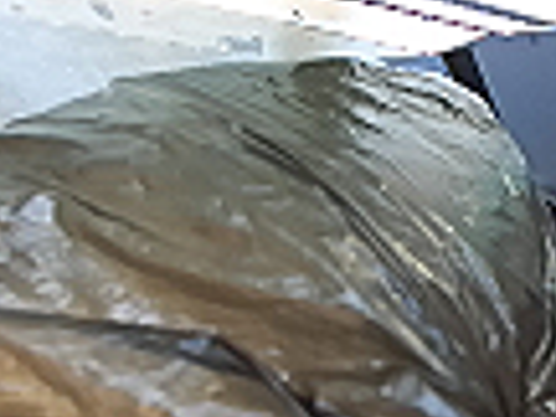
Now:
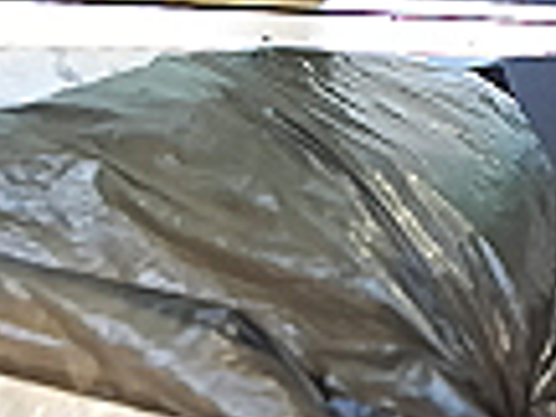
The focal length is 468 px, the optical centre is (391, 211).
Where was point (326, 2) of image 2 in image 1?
out of view
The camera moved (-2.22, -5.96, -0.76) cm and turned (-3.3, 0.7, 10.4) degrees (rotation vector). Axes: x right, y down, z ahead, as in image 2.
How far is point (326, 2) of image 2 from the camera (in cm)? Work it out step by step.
Same point in image 1: out of view, so can't triangulate
Estimated depth ~ 81.3 cm
